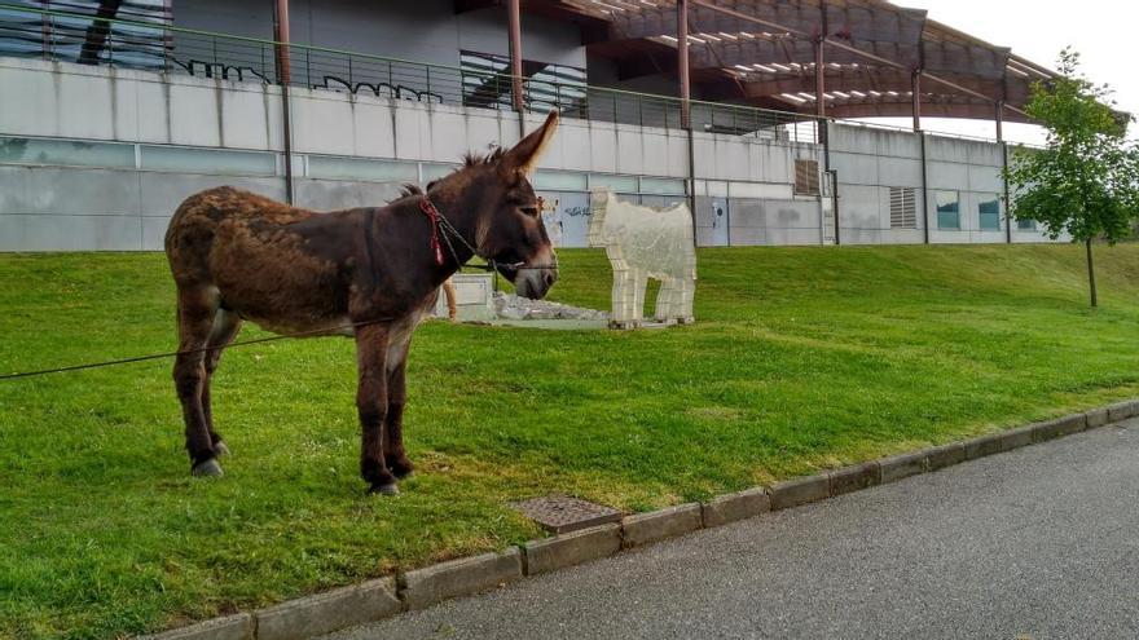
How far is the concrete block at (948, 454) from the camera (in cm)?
853.1
